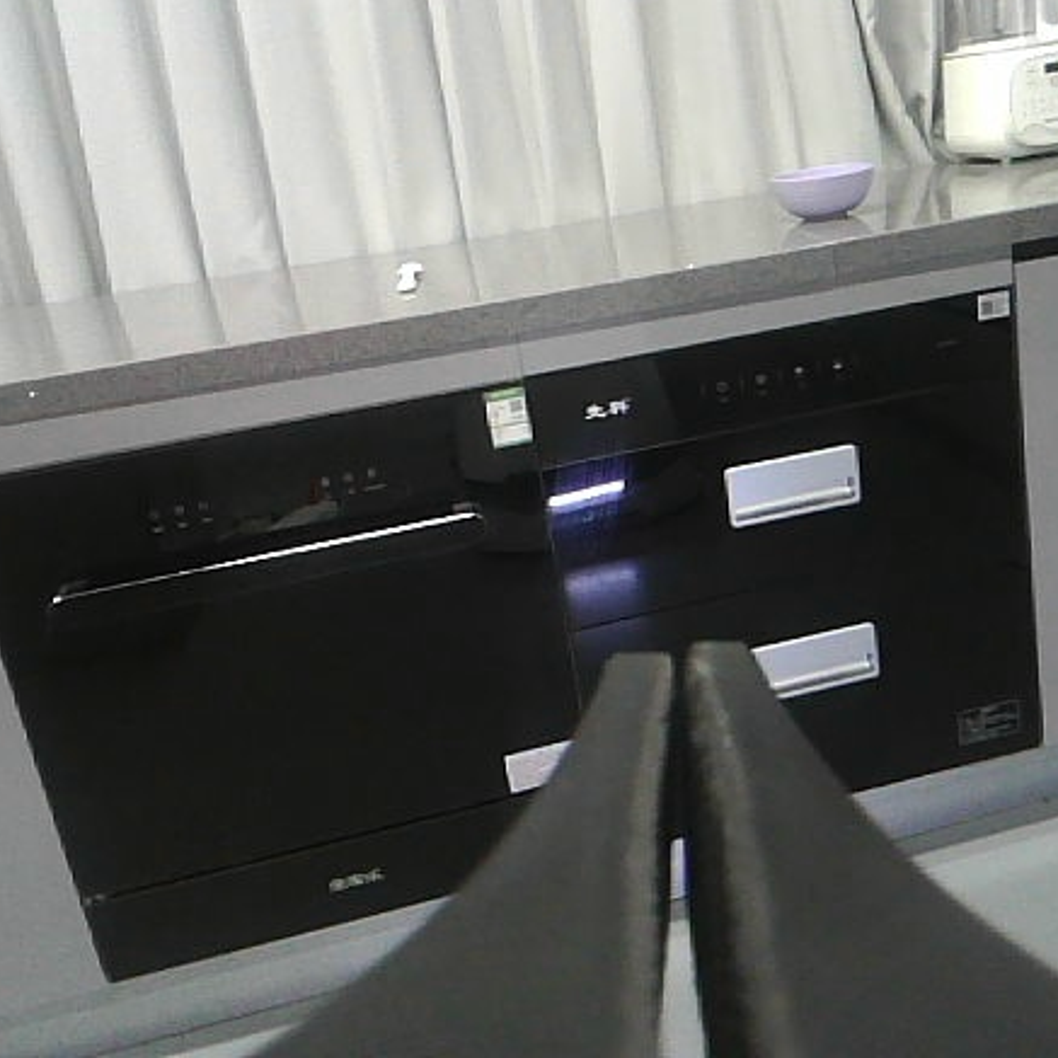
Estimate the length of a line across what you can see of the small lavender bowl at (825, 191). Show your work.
True size ≈ 11.4 cm
Edge pixels: (777, 197), (868, 187)
Size in the image = √((868 - 777)² + (197 - 187)²) = 92 px
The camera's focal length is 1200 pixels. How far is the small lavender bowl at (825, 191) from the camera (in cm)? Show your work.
Distance = focal length · true size / size in the image = 1200 · 11.4 / 92 = 148.7 cm
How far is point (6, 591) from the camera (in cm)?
125.8
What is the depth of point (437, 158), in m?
1.863
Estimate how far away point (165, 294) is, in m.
1.726
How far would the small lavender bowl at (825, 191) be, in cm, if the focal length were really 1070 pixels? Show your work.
Distance = focal length · true size / size in the image = 1070 · 11.4 / 92 = 132.6 cm
